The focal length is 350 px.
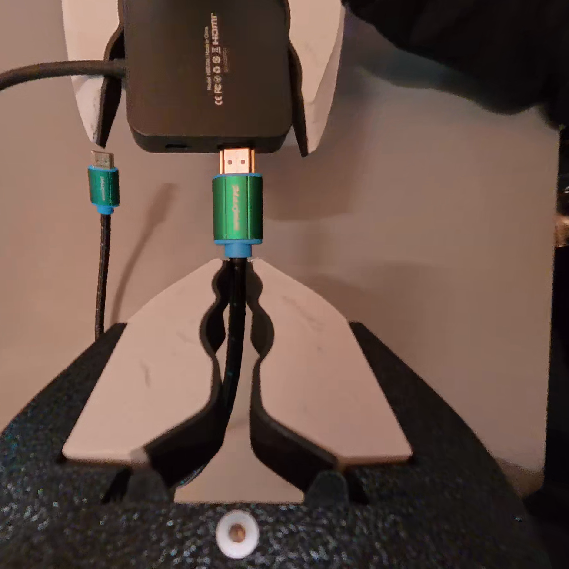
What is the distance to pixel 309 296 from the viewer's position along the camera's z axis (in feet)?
0.349

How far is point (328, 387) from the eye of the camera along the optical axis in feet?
0.253

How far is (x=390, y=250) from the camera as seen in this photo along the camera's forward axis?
30.8cm

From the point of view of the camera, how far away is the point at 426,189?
315 mm

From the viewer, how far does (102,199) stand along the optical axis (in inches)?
7.20

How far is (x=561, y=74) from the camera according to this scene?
0.941ft

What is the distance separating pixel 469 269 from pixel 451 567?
0.963 ft

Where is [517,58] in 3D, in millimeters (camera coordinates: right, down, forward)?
(161, -159, 275)

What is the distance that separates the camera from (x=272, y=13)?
0.455 feet

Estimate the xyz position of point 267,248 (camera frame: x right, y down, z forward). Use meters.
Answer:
(-0.016, -0.031, 0.303)

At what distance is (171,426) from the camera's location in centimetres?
6.4

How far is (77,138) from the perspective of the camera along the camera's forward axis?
305mm

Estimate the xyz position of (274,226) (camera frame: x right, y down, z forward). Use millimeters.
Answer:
(-10, -50, 305)
